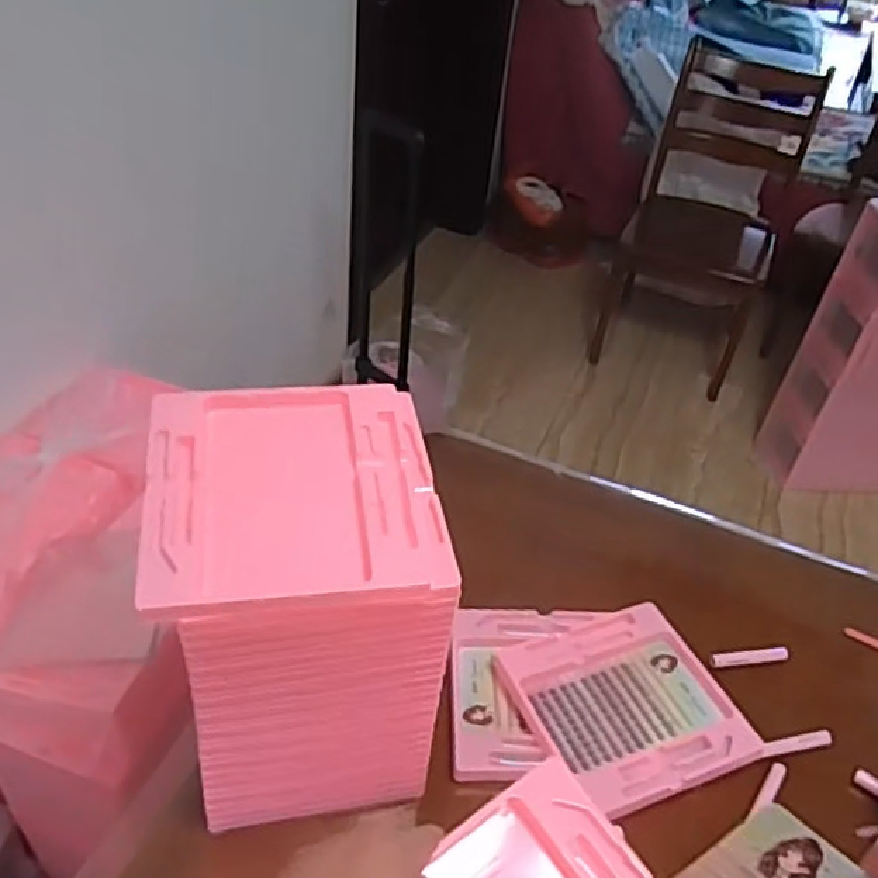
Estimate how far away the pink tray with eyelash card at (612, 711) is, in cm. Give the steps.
Edge pixels: (496, 654), (760, 758)
Real size ≈ 27.7 cm
Apparent size = √((760 − 496)² + (758 − 654)²) = 284 px
Focal length ≈ 840 px
Depth = focal length × real size / apparent size = 840 × 27.7 / 284 = 81.9 cm
